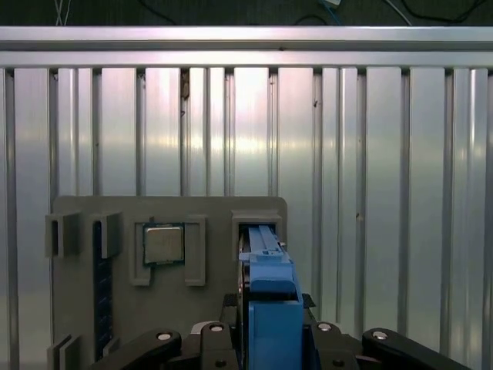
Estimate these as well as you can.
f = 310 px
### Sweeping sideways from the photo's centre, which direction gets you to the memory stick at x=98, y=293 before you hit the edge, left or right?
left

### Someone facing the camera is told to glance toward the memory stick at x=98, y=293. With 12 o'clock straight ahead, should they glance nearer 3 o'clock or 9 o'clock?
3 o'clock

